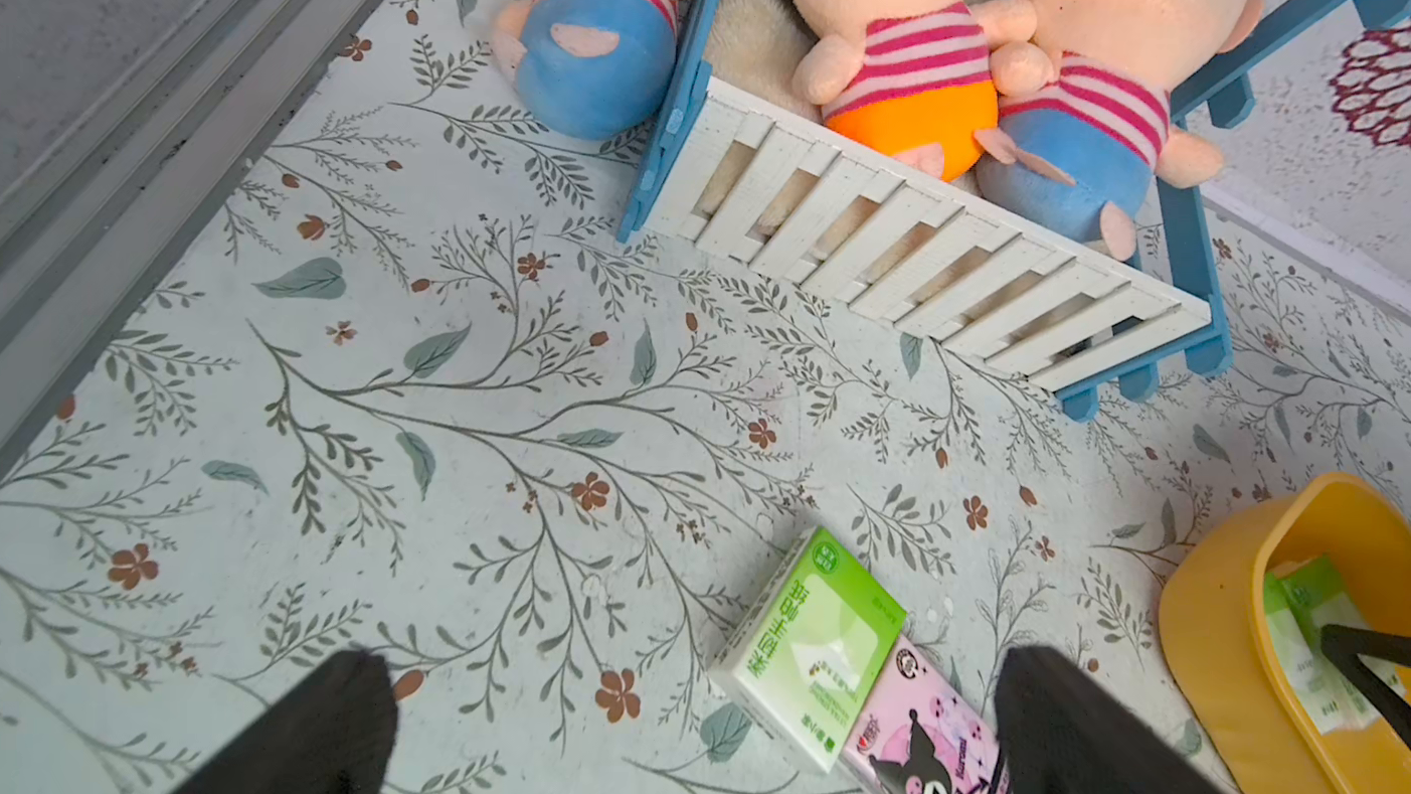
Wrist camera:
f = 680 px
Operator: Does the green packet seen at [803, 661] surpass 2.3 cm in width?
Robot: Yes.
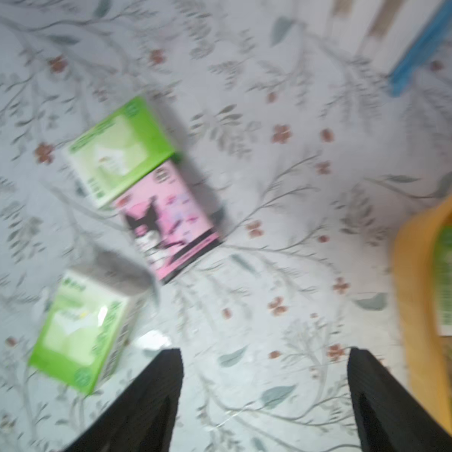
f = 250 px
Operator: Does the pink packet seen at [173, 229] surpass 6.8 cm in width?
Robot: No.
